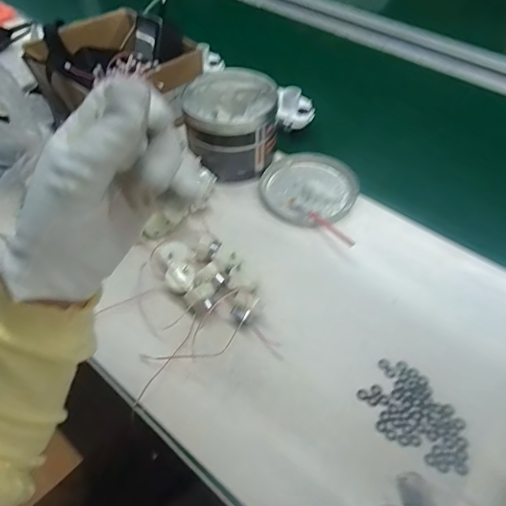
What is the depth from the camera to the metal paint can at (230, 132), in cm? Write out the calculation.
Edges: (230, 67), (230, 182)
Physical size parallel to the image plane ≈ 16.3 cm
Apparent size = 182 - 67 = 115 px
Focal length ≈ 420 px
Distance from the camera = focal length × physical size / apparent size = 420 × 16.3 / 115 = 59.5 cm
